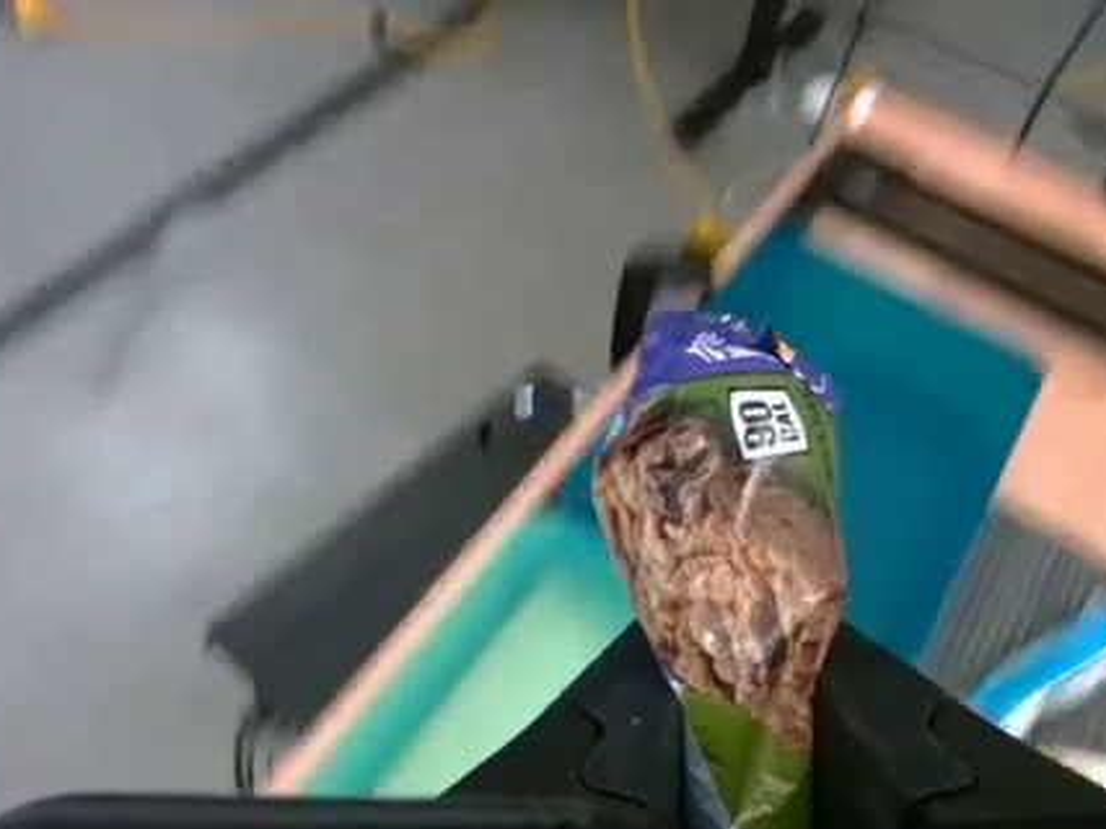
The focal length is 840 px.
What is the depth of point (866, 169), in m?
0.647
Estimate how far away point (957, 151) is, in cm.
68.7
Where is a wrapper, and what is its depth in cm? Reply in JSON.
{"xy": [736, 755], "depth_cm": 7.3}
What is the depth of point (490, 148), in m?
1.959
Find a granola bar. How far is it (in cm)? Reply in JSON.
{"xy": [718, 529], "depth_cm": 7.6}
